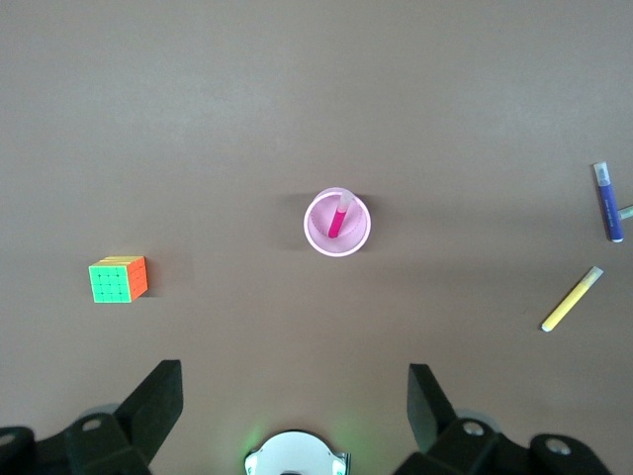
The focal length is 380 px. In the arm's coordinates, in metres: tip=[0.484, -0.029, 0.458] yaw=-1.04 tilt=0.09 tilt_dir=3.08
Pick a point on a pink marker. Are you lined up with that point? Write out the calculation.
Pink marker: pixel (346, 200)
Going straight down, the gripper lands at: (326, 236)
Gap right in the picture ≈ 0.030 m
Gap up in the picture ≈ 0.060 m
Picture right, in the arm's axes = (cos(yaw), sin(yaw)) = (cos(-1.04), sin(-1.04)) = (0.506, -0.862)
Picture up, in the arm's axes = (-sin(yaw), cos(yaw)) = (0.862, 0.506)
Move = gap right × picture right + gap up × picture up = 0.030 × (0.506, -0.862) + 0.060 × (0.862, 0.506) = (0.067, 0.005) m
New position = tip + move = (0.484, -0.029) + (0.067, 0.005) = (0.551, -0.024) m
Distance to move = √(0.067² + 0.005²) = 0.067 m
Lined up (within 0.02 m)? 0.067 ≥ 0.02, so no
